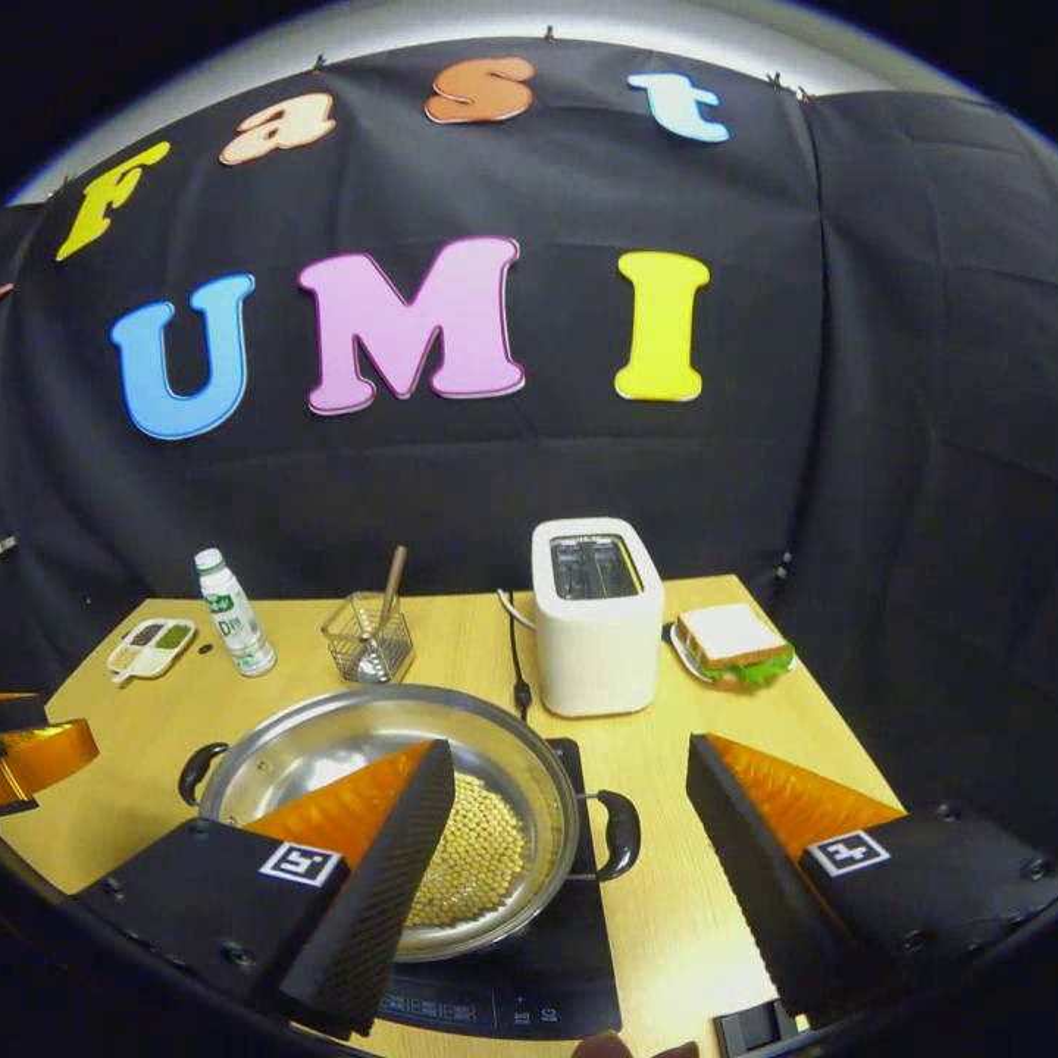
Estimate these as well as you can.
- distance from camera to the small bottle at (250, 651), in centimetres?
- Roughly 54.0 cm from the viewpoint.
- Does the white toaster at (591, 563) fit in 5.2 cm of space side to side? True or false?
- False
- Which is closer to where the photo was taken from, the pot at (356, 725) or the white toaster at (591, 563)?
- It's the pot.
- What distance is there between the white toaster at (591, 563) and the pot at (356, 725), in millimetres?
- Just about 316 mm.
